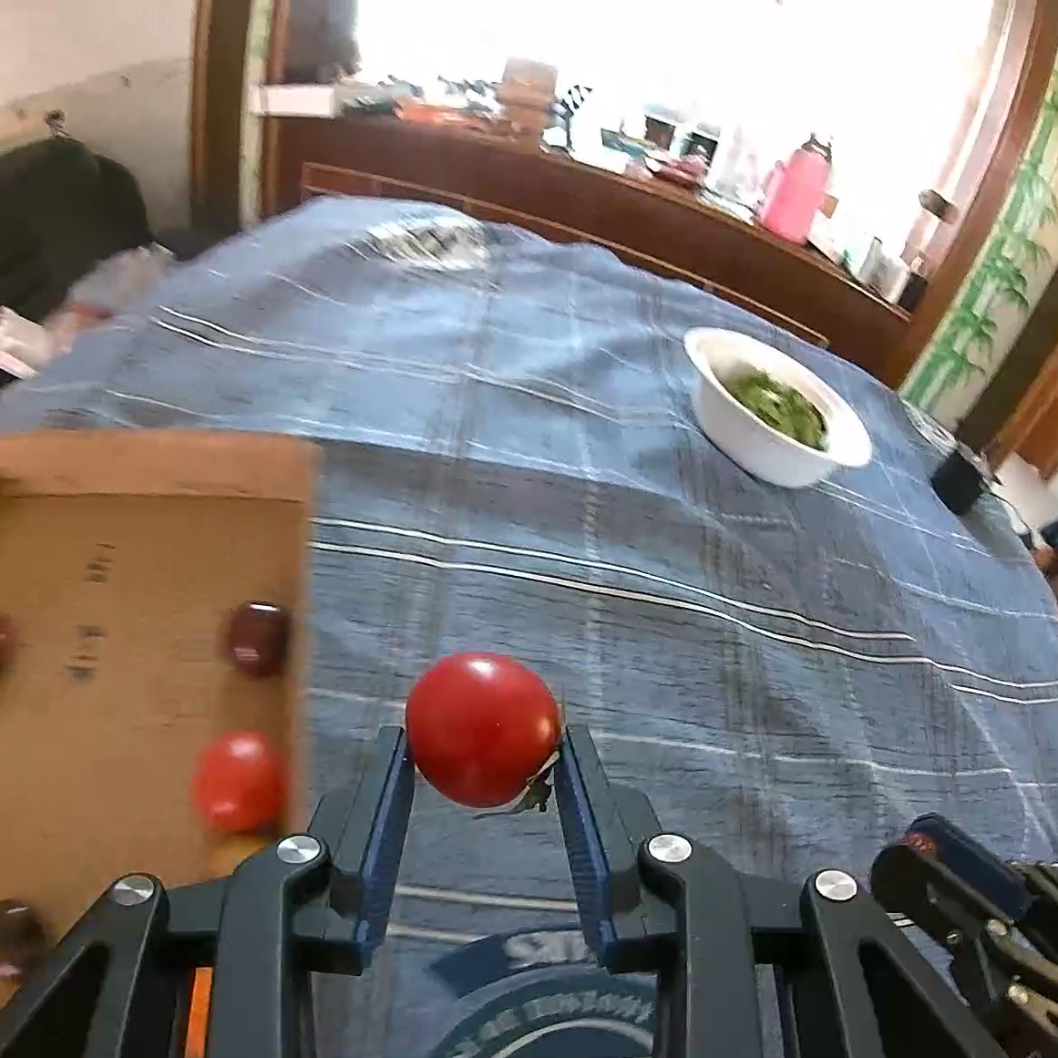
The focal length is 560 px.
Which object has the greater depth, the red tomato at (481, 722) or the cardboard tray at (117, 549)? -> the cardboard tray
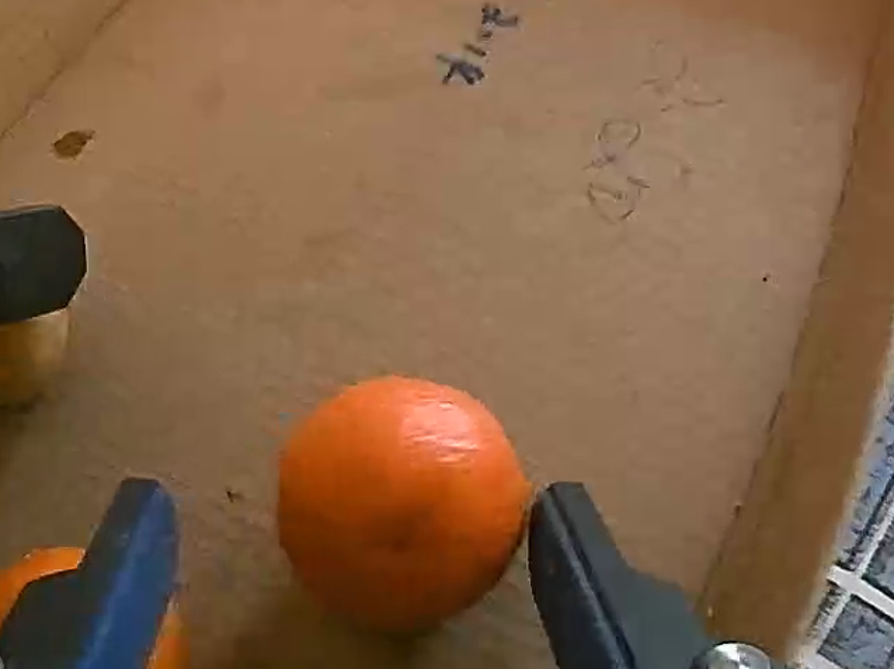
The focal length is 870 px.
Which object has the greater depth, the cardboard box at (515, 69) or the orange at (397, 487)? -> the cardboard box
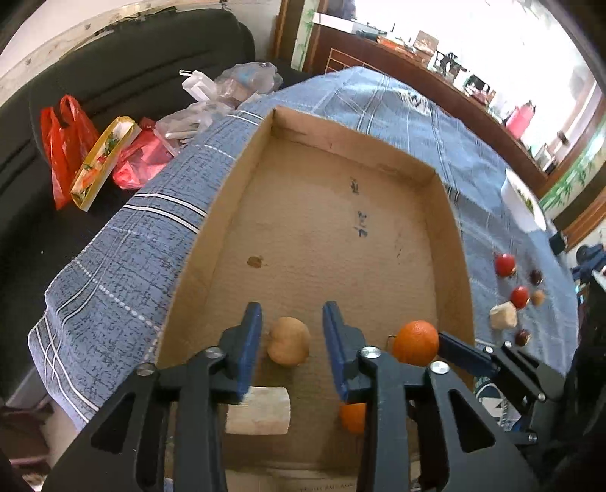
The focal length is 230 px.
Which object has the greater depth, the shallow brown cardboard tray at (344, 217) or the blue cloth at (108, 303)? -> the shallow brown cardboard tray
